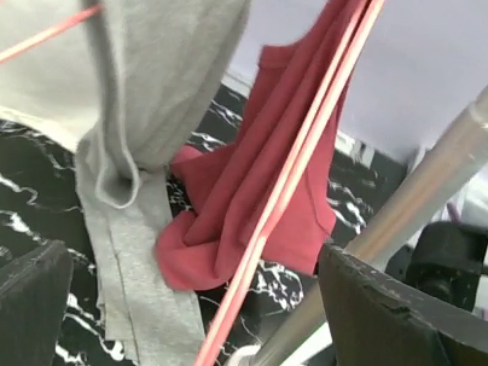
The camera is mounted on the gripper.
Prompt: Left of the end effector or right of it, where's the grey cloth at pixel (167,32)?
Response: left

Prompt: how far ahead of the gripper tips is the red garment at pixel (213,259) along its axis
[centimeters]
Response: 17.9 cm

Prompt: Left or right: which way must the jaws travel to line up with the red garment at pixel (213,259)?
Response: right

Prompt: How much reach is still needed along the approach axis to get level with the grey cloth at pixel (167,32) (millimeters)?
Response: 217 mm

